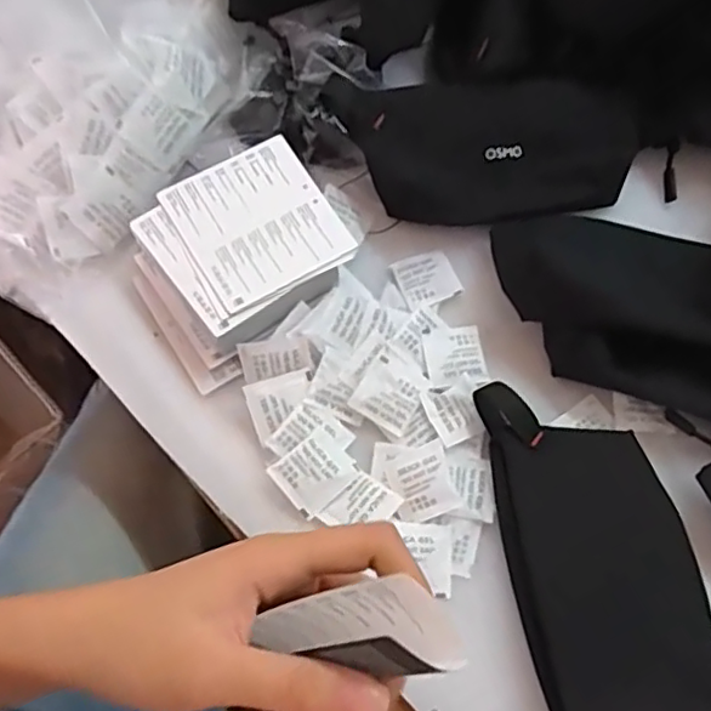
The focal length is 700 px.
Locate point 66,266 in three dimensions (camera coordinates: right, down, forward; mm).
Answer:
(-188, -57, 486)

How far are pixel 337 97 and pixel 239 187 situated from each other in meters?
0.09

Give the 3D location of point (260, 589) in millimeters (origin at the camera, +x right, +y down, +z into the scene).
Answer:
(-33, 83, 247)

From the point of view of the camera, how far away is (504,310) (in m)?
0.46

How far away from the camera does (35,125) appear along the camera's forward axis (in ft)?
1.56

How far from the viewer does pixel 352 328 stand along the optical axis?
1.467 feet

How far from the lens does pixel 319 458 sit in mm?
421

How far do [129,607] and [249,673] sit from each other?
5.4 cm

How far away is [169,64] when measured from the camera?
493mm

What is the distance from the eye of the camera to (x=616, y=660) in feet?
1.16

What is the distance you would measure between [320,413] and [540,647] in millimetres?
188

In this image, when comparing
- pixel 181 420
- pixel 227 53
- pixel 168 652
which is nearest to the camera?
pixel 168 652

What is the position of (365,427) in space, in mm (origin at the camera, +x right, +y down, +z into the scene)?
(7, 46, 438)

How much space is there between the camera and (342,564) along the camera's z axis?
0.807ft

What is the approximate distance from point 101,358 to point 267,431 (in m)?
0.12

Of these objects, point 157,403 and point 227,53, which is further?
point 227,53

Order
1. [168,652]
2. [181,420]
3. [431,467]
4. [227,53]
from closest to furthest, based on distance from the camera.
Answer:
[168,652] → [431,467] → [181,420] → [227,53]

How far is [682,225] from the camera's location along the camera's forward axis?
496 millimetres

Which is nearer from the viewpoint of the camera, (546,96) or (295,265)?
(295,265)

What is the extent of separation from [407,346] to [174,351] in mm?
150

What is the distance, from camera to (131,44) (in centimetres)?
49.0

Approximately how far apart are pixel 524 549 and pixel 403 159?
0.27 m
